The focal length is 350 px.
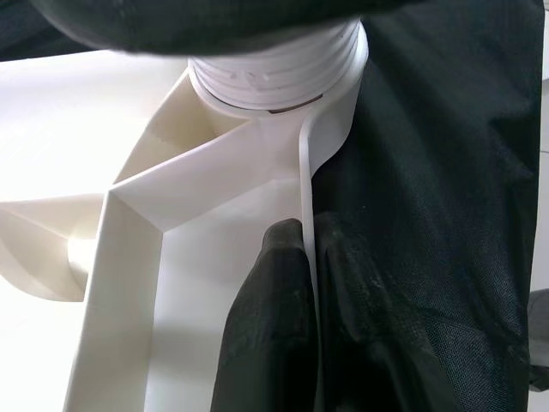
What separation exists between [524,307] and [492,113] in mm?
72

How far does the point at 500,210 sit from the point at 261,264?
90mm

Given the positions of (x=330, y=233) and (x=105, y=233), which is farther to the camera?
(x=105, y=233)

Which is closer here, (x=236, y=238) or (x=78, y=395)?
(x=78, y=395)

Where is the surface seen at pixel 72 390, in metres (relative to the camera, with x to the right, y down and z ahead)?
(-0.054, 0.049, 0.092)

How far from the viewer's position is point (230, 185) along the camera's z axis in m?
0.136

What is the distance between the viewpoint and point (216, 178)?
13.0 centimetres

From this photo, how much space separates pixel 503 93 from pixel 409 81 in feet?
0.116

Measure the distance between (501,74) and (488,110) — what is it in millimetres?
21

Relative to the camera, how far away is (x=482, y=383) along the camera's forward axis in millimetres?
95

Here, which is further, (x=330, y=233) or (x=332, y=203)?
(x=332, y=203)

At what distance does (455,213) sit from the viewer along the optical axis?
117mm

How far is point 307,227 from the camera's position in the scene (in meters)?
0.079

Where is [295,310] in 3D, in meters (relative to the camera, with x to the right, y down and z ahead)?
(0.003, 0.018, 0.060)

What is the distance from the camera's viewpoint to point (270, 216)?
0.446 ft

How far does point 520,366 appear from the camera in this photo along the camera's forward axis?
9.7 centimetres

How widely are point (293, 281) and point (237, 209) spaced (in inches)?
3.14

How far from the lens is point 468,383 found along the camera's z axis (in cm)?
9.5

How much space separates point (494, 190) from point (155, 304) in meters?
0.130

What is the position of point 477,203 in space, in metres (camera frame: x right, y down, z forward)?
(0.068, 0.000, 0.117)

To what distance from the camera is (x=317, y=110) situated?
10.6 centimetres
